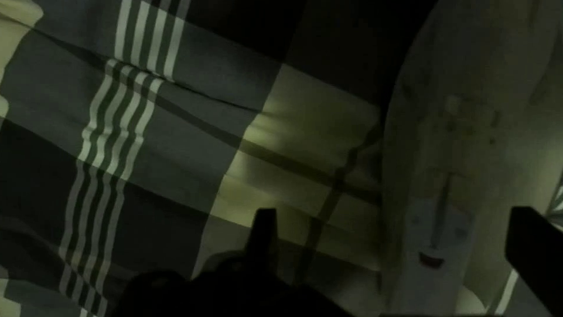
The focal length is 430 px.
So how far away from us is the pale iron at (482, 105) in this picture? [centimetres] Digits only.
21.9
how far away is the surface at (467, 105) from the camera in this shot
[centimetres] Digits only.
22.1
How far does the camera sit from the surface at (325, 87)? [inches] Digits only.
10.5
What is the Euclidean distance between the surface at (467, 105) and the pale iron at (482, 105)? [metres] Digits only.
0.008
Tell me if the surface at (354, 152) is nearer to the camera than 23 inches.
yes
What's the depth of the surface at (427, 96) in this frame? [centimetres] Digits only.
23.3
